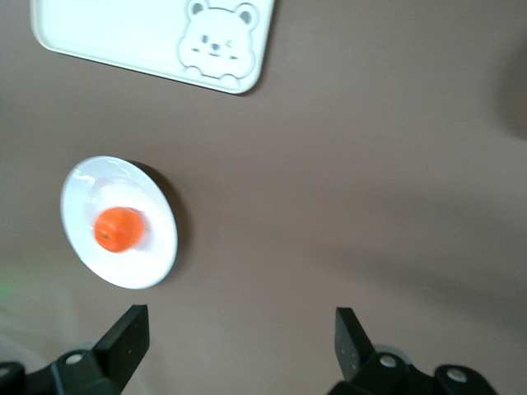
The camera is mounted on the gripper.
<question>Measure the width of the orange at 119,226 from the image.
1: 2.6 cm 2: 3.6 cm 3: 7.3 cm 4: 5.1 cm</question>
<answer>3</answer>
